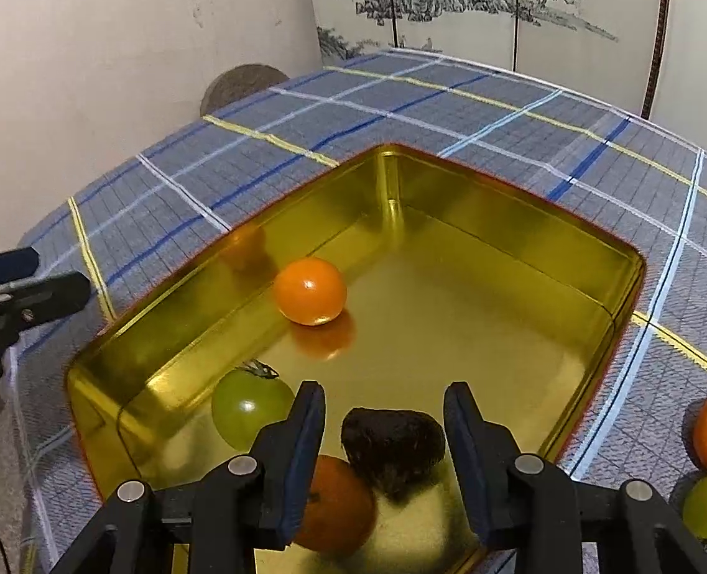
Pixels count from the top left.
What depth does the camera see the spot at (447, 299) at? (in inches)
8.0 in
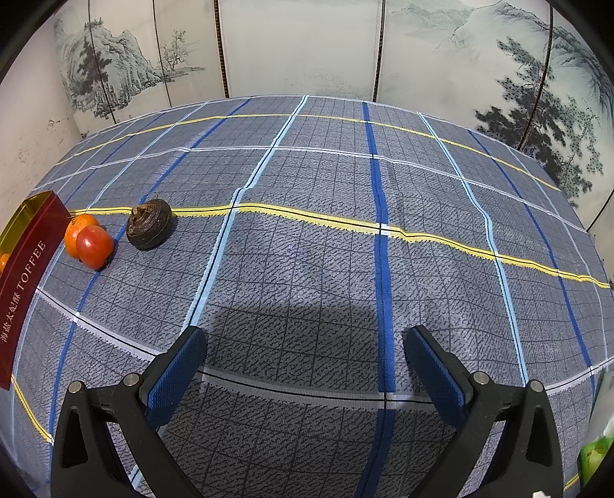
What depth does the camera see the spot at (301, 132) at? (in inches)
9.8 in
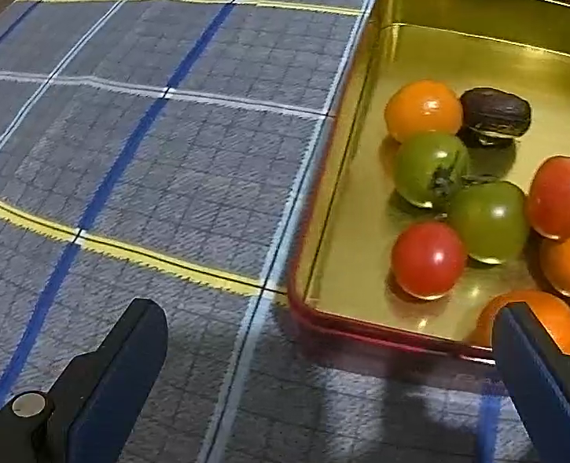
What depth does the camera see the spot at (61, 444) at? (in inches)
2.7 in
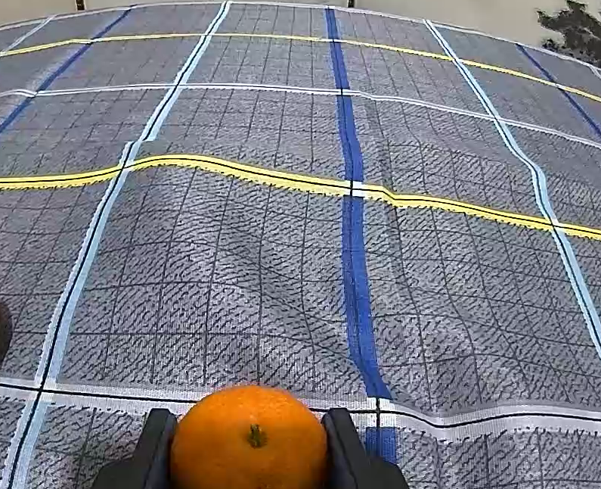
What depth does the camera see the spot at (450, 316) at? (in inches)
6.2 in
